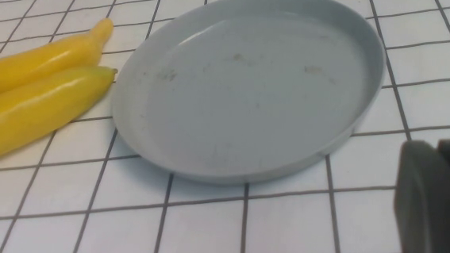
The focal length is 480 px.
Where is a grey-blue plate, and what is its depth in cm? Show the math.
Position in the image: (255, 84)
Endpoints: (113, 109), (383, 67)
Size in the image = sqrt((383 - 113)^2 + (109 - 67)^2) = 273 px
Physical size: about 19.0 cm
Distance from the camera = focal length * physical size / size in the image = 480 * 19.0 / 273 = 33.4 cm
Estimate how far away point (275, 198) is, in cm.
28.3
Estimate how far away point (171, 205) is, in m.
0.294
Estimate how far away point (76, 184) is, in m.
0.321
